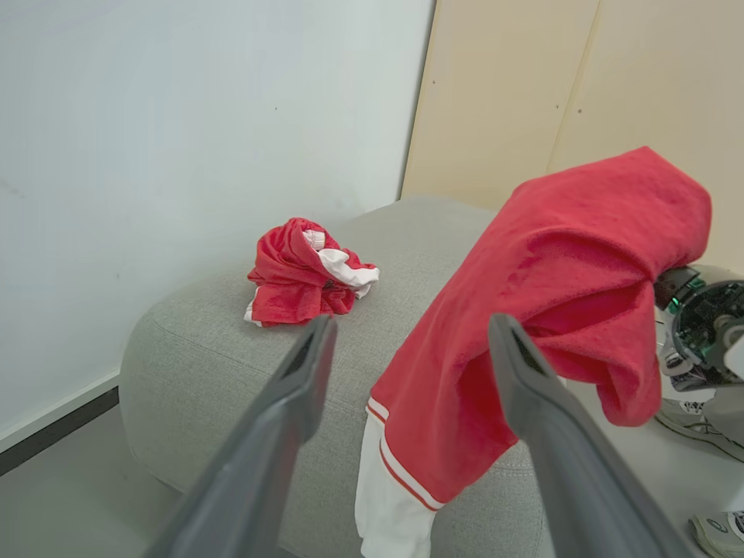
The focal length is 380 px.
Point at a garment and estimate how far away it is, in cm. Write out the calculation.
Pixel: (311, 276)
Endpoints: (271, 325), (333, 239)
Apparent size = sqrt((333 - 271)**2 + (325 - 239)**2) = 106 px
Actual size ~ 12.4 cm
Distance = focal length * actual size / apparent size = 380 * 12.4 / 106 = 44.5 cm
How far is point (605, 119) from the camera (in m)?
1.356
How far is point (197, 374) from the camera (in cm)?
42.3
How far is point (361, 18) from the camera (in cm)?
106.0
